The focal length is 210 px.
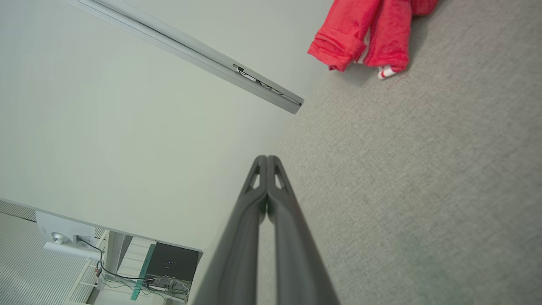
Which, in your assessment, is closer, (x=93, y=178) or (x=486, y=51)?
(x=486, y=51)

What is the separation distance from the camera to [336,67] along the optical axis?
23.7cm

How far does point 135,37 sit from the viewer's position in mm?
580

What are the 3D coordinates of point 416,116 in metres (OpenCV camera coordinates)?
(0.122, -0.028, 0.169)

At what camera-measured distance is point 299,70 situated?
2.170 feet

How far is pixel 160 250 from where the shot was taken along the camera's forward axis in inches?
80.90

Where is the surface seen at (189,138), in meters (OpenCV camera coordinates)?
(-0.300, -0.044, 0.778)

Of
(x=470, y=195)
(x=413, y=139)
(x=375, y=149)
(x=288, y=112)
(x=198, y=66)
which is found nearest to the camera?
(x=470, y=195)

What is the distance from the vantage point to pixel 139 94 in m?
0.674

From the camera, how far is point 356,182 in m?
0.197

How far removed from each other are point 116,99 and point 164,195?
46.4 cm

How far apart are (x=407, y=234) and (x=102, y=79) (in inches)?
33.42

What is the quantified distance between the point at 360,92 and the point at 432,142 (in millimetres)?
116

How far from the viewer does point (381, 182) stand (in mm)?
174

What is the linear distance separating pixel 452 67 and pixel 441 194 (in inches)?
4.02

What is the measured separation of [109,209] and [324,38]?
1175 millimetres

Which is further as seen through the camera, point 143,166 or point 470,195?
point 143,166

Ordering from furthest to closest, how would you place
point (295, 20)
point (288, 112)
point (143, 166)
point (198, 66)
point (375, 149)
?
point (143, 166)
point (288, 112)
point (198, 66)
point (295, 20)
point (375, 149)

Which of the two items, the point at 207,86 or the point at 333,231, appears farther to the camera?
the point at 207,86

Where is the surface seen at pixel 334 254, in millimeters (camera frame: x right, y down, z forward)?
(59, 96, 188)

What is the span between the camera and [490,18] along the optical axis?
0.143 m

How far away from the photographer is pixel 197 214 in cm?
103.6

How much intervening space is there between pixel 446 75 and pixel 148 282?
8.275ft
